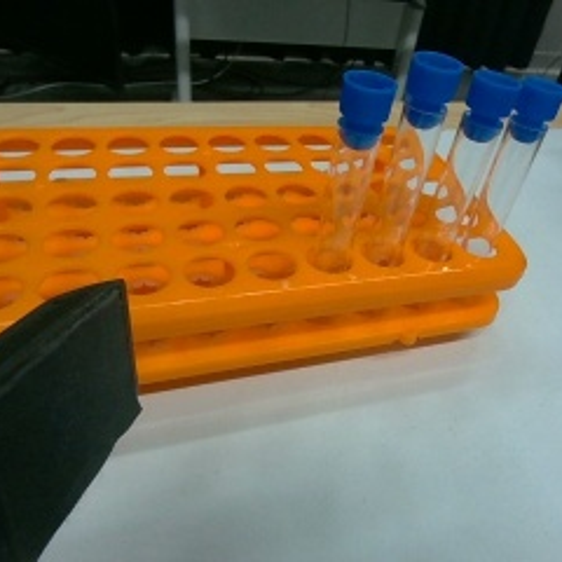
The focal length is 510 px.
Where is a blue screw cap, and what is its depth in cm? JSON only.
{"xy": [436, 71], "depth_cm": 15.1}
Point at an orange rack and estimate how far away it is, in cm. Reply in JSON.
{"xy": [12, 216], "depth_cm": 19.3}
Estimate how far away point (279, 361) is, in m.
0.199
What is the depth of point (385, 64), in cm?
217.4
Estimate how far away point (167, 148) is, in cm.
24.6
